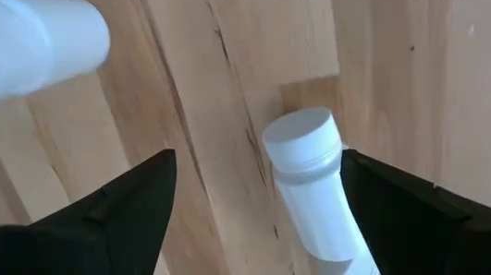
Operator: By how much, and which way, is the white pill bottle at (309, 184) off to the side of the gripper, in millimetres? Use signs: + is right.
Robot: +23
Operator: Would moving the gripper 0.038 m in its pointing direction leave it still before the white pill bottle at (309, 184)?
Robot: No
